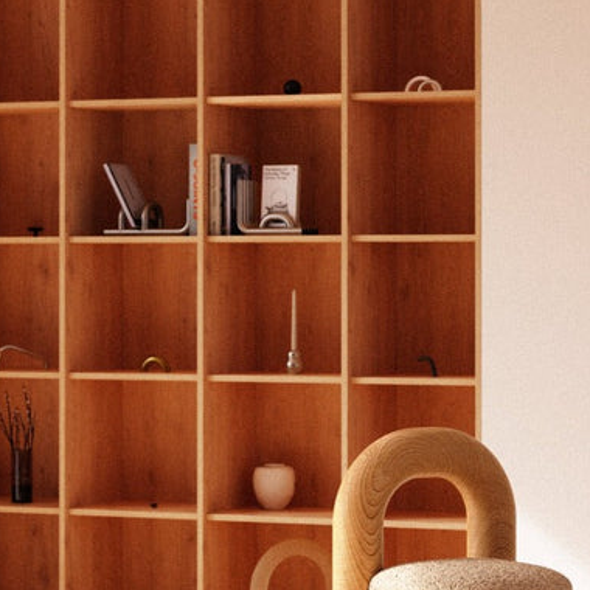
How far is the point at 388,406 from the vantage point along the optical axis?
22.3ft

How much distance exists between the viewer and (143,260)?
23.4 ft

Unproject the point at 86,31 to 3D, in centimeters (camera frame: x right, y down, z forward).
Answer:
(-70, -88, 690)

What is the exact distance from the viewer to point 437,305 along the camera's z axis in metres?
6.78

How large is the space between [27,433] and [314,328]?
109cm

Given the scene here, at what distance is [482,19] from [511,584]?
75.0 inches

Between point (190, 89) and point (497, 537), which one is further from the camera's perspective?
point (190, 89)

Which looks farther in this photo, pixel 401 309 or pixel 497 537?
pixel 401 309

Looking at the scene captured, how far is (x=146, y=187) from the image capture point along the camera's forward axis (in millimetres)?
7116

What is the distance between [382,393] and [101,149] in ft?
4.17

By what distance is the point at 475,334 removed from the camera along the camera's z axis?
652cm

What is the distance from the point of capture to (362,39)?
6.59 meters

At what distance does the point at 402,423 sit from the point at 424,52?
1225 millimetres

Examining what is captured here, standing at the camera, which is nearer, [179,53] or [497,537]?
[497,537]

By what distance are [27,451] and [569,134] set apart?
2.14 metres

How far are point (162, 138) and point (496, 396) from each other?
1586 millimetres

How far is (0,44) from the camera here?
7.30 metres

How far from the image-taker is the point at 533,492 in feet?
20.5

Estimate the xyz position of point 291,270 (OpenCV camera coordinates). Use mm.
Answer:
(-13, -81, 6944)

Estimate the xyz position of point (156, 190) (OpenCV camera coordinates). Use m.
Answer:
(-0.48, -0.36, 7.10)

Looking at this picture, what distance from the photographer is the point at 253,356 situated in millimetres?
6999
